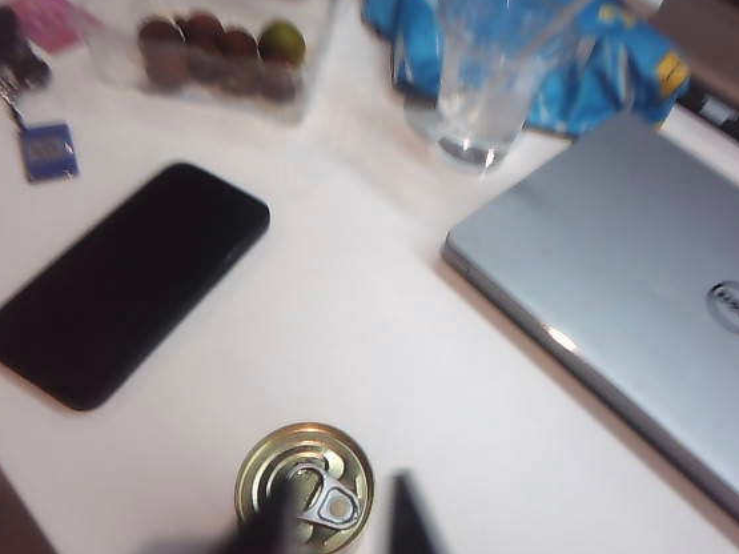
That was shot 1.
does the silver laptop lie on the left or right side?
right
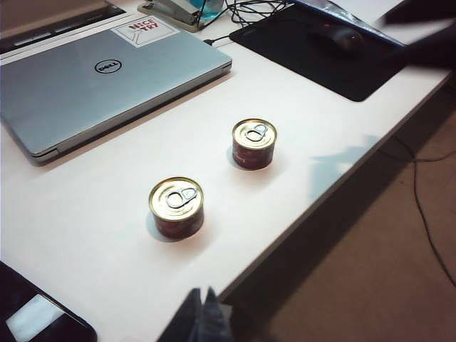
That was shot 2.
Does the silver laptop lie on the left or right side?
left
